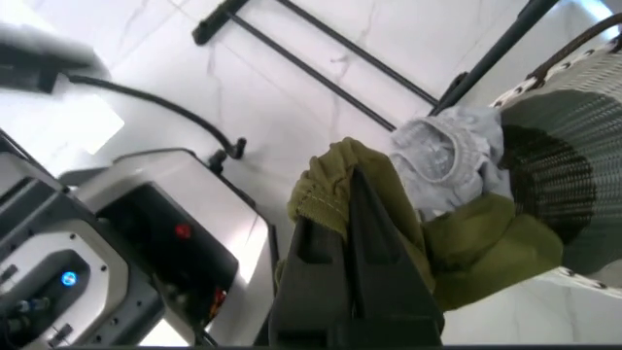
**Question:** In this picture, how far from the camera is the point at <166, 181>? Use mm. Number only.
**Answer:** 633

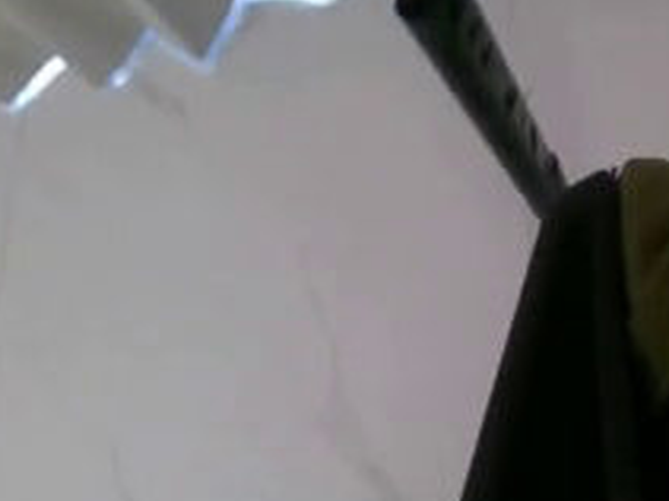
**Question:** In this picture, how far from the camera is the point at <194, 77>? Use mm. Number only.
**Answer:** 1610

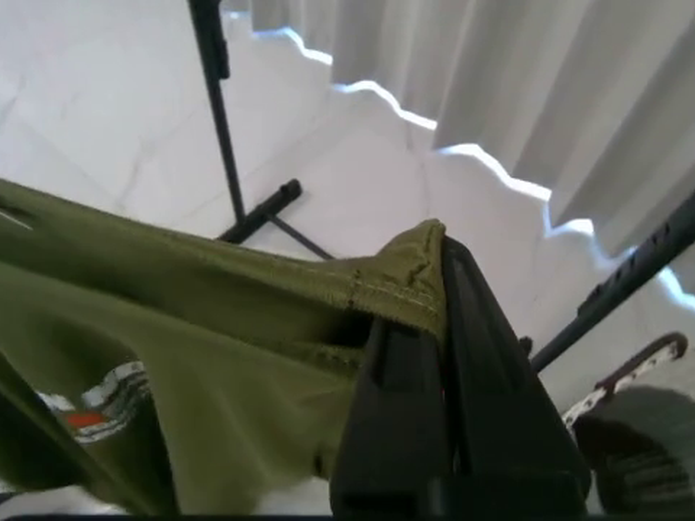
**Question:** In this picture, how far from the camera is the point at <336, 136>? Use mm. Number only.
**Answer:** 1431

